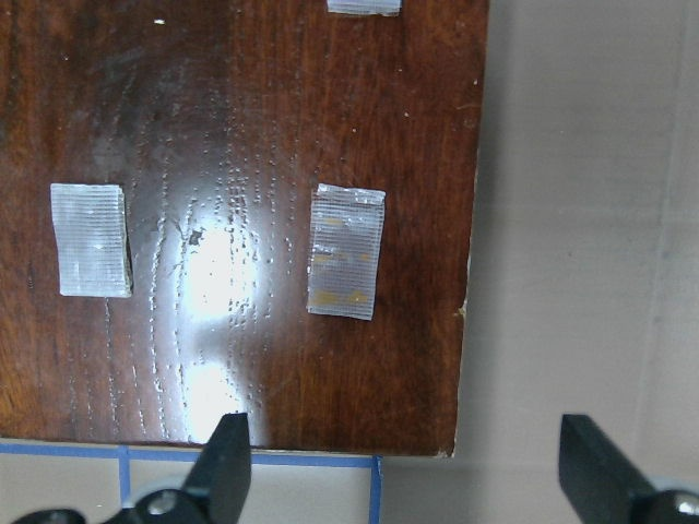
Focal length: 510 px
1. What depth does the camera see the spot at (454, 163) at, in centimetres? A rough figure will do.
23cm, roughly.
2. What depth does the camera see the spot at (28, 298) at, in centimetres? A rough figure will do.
24cm, roughly.
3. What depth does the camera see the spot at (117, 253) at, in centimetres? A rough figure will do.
24cm, roughly.
